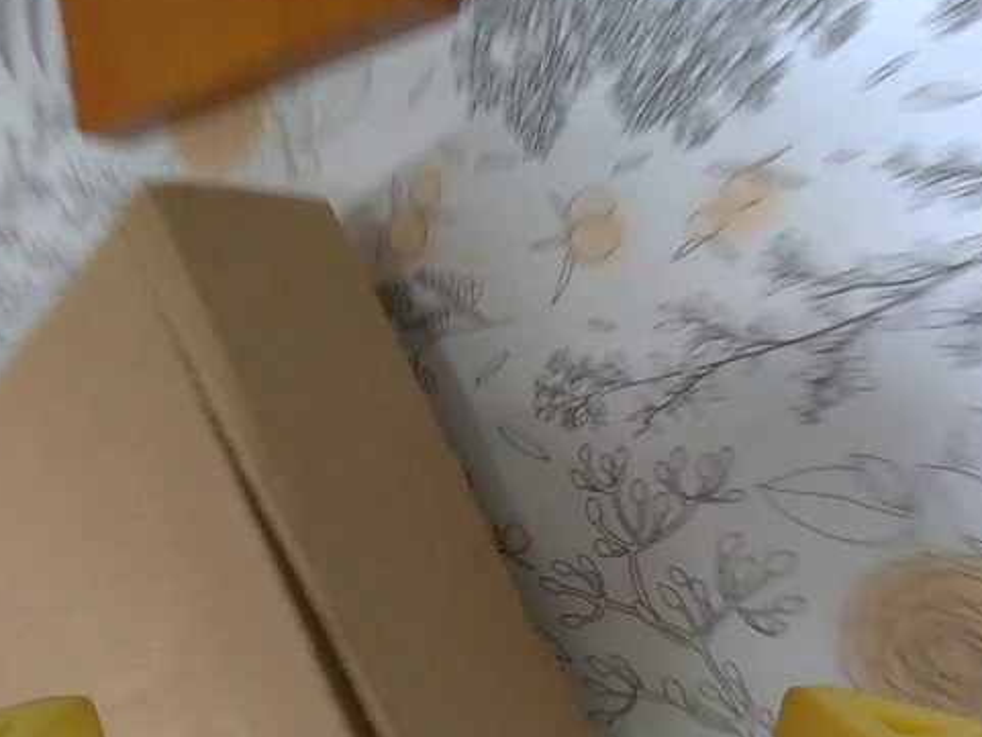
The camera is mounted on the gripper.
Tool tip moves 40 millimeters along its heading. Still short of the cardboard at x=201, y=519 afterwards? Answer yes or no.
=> Yes.
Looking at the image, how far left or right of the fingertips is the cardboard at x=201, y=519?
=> Best guess: 43 millimeters to the left.
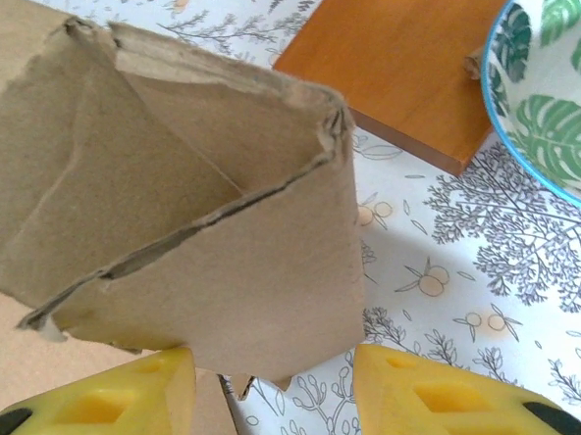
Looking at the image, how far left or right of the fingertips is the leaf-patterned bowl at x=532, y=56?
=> Best guess: 115 millimeters to the right.
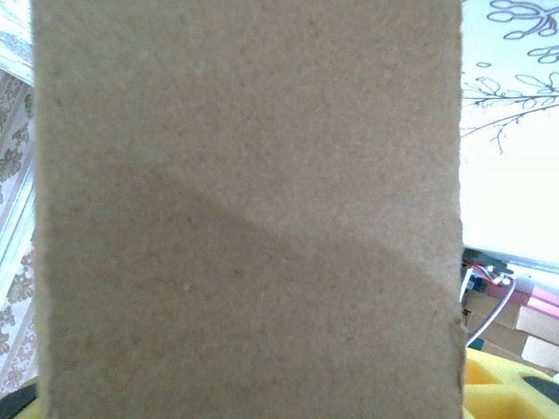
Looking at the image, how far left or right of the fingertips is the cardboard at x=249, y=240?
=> Best guess: 6 millimeters to the left.
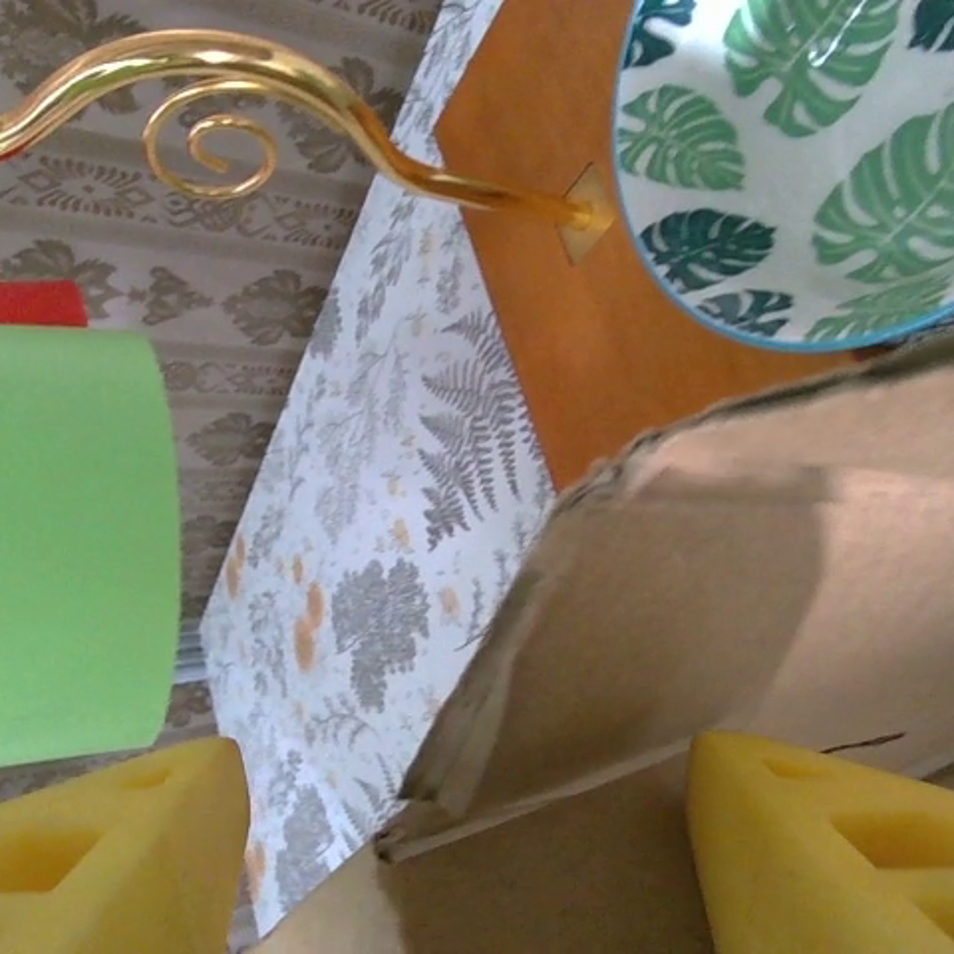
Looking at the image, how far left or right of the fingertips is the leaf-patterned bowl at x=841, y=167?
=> Best guess: 97 millimeters to the right.
